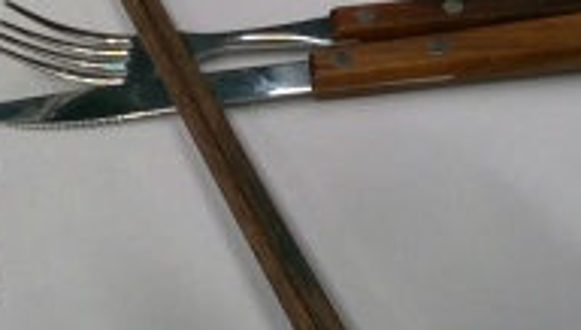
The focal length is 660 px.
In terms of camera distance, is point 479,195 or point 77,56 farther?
point 77,56

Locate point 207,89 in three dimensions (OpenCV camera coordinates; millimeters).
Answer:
(-25, -22, 190)

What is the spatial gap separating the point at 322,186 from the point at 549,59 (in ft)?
0.24

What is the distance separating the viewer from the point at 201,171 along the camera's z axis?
18.0 centimetres

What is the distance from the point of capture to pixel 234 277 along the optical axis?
160mm

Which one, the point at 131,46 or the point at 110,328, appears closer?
the point at 110,328

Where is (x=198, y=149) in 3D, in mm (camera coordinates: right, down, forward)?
(-26, -4, 184)

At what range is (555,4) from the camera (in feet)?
0.64

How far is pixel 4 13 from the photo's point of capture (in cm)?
22.9

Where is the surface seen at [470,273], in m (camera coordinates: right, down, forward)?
(0.041, 0.025, 0.157)

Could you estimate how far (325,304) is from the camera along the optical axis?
15.0 centimetres

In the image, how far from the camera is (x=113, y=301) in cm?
15.8

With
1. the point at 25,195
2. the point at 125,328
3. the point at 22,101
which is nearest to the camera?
the point at 125,328

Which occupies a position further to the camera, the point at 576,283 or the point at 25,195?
the point at 25,195

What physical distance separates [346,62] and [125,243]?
3.13 inches

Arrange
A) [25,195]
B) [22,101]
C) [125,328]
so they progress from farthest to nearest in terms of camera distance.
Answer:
1. [22,101]
2. [25,195]
3. [125,328]

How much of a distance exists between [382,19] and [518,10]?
39 mm

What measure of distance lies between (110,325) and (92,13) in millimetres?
119

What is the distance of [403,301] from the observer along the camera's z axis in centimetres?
15.4

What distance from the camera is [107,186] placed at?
0.18 meters

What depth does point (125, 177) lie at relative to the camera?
180 mm

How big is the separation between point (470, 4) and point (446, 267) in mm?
84
